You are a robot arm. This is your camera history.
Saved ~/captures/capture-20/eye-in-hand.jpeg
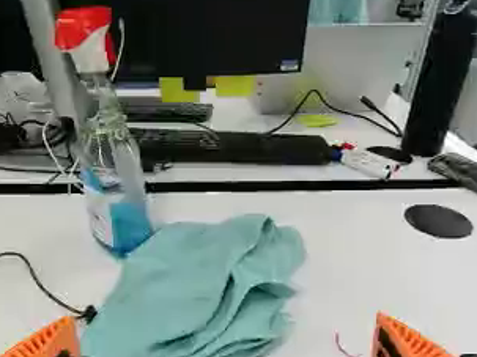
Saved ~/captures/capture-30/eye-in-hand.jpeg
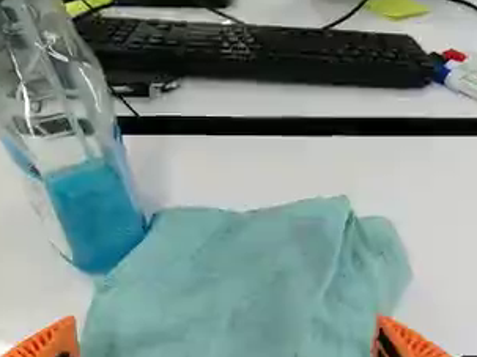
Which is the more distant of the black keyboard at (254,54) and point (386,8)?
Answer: point (386,8)
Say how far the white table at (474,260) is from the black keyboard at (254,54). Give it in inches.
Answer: 12.3
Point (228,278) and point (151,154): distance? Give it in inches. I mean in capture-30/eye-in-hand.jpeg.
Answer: 7.4
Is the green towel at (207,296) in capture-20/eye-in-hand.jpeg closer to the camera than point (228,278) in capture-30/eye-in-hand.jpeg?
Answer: No.
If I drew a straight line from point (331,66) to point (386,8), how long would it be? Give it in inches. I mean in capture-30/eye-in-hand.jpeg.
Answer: 10.1
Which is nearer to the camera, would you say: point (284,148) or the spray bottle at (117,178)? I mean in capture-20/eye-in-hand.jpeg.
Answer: spray bottle at (117,178)
